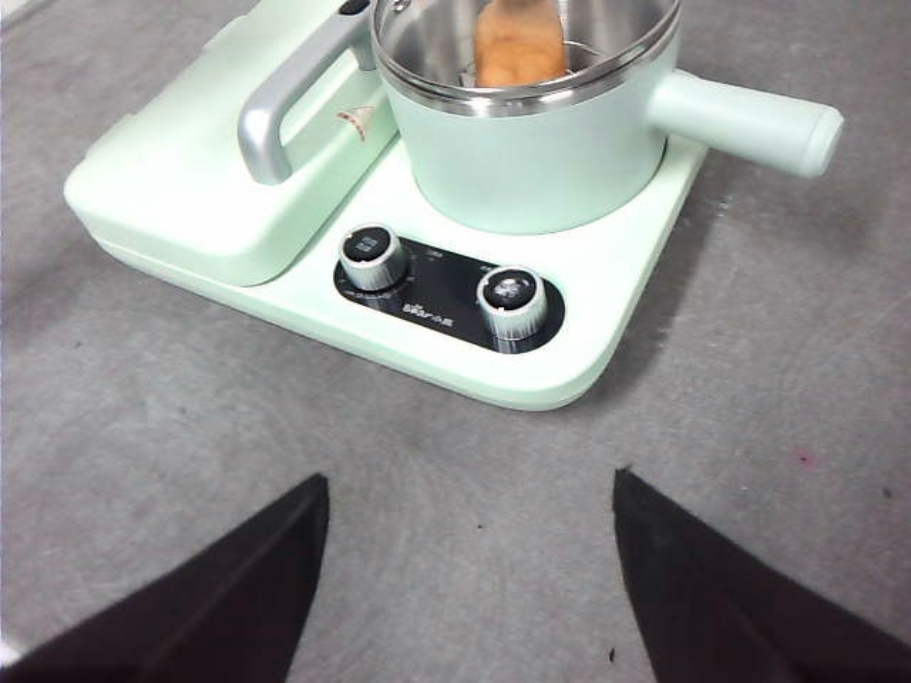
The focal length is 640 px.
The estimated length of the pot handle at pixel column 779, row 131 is 8.2 cm.
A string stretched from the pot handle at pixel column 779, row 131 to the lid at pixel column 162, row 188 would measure 32.8 cm.
